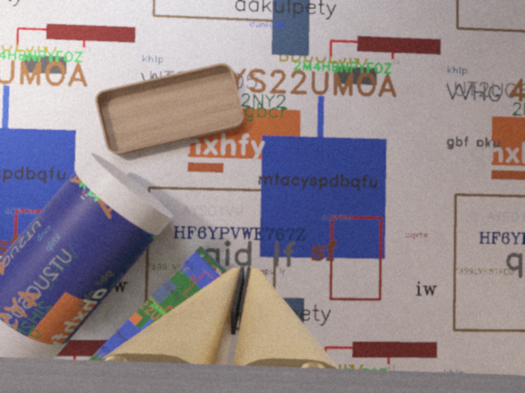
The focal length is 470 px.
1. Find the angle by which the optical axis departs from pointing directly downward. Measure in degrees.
3
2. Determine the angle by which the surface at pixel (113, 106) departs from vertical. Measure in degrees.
90
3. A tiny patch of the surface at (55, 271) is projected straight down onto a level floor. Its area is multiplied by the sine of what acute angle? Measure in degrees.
82
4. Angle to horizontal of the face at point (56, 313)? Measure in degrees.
36
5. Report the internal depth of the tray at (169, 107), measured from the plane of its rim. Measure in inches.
0.3
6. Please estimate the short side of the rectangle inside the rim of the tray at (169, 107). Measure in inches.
1.8
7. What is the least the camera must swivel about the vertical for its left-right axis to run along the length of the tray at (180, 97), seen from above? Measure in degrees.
14
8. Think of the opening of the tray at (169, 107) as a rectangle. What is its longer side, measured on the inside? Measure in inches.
3.9
